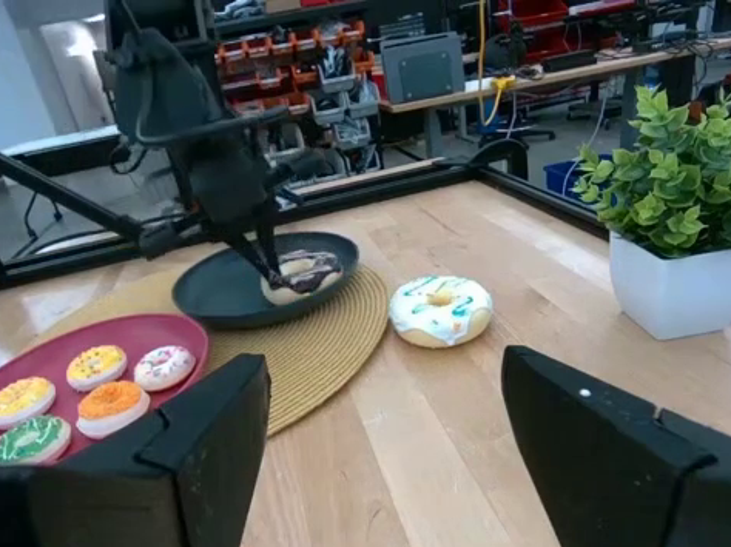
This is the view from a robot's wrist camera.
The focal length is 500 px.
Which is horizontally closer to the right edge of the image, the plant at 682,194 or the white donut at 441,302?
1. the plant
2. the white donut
1
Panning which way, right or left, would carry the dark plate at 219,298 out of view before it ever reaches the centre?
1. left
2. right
2
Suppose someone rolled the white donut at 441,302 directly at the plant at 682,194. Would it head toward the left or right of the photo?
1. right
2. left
1
